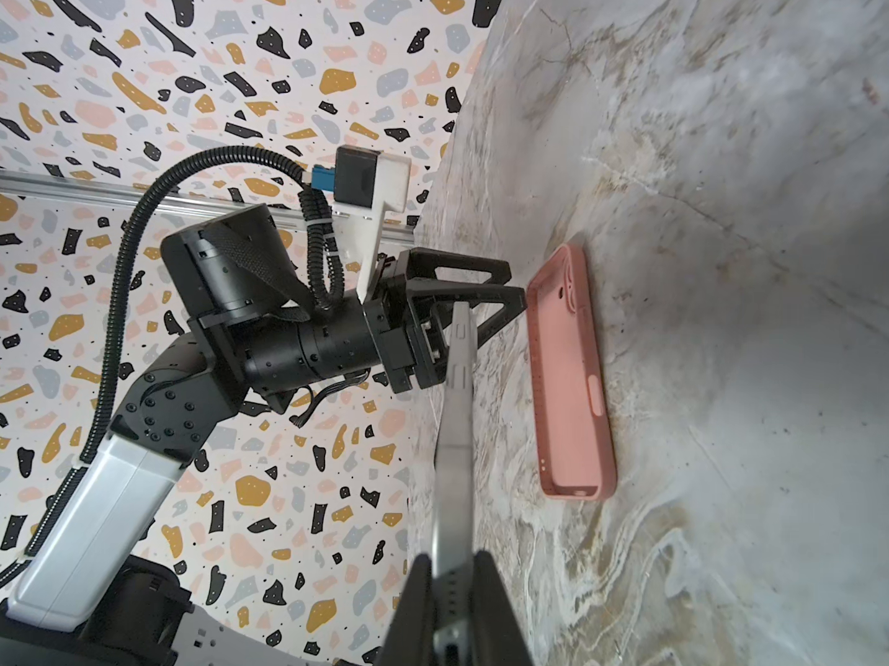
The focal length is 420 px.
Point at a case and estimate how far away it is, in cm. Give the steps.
Pixel: (572, 380)
Opposite edges: (552, 255), (581, 499)
Apparent size = sqrt((581 - 552)^2 + (499 - 255)^2) = 246 px
True size ≈ 15.4 cm
Distance = focal length * true size / apparent size = 420 * 15.4 / 246 = 26.3 cm
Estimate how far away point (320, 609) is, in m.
0.801
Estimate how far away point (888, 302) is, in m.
0.118
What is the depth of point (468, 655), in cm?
7.3
